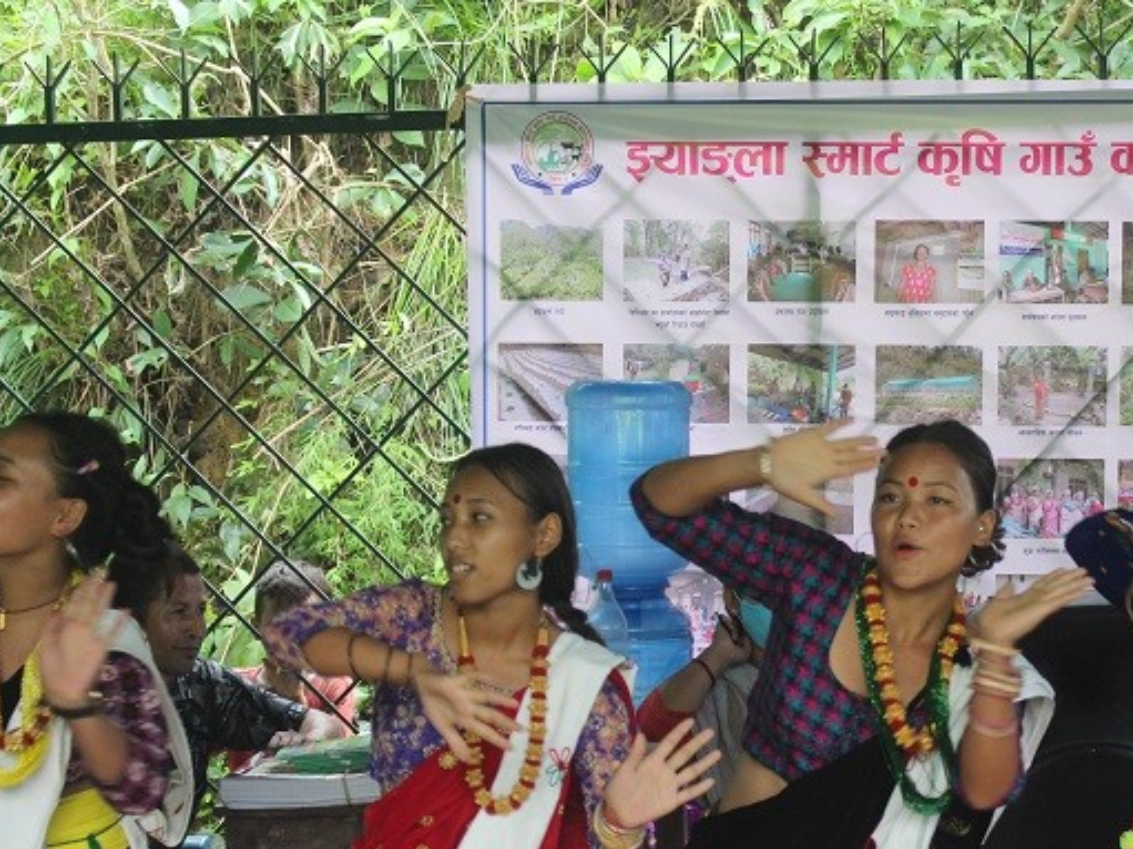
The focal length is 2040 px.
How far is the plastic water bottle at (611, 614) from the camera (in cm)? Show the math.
Edge pixels: (600, 570), (628, 658)
Real size ~ 22.6 cm
Size in pixels = sqrt((628 - 600)**2 + (658 - 570)**2) = 92 px
Depth = focal length * real size / size in pixels = 2040 * 22.6 / 92 = 501.1 cm
